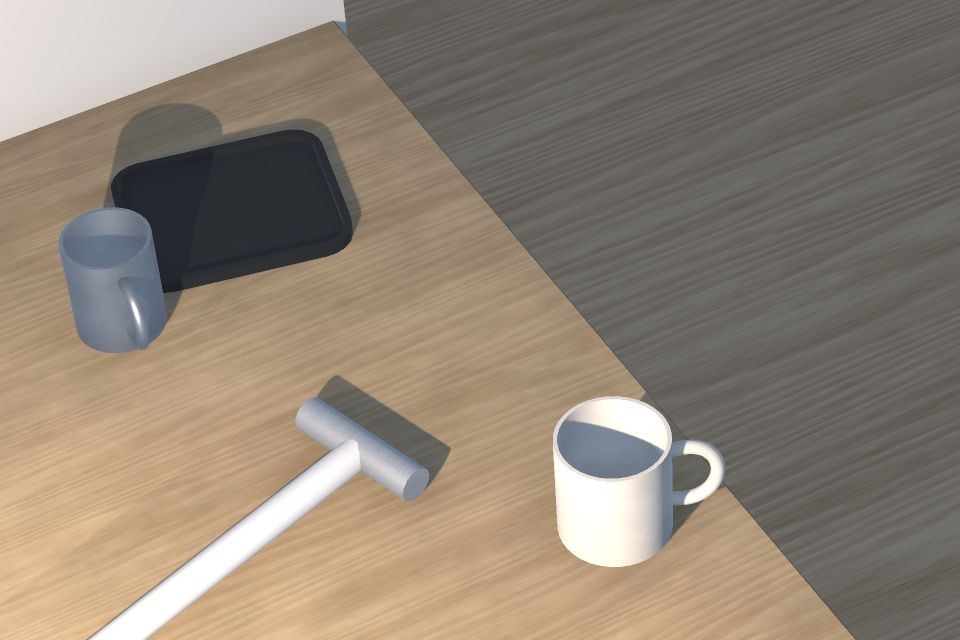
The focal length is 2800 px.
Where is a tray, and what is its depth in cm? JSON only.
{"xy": [237, 207], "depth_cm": 223.3}
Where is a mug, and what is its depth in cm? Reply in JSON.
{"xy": [625, 504], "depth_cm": 189.5}
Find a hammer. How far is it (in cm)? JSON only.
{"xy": [275, 516], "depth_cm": 195.9}
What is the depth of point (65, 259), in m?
2.08
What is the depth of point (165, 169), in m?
2.27
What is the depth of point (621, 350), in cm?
328.5
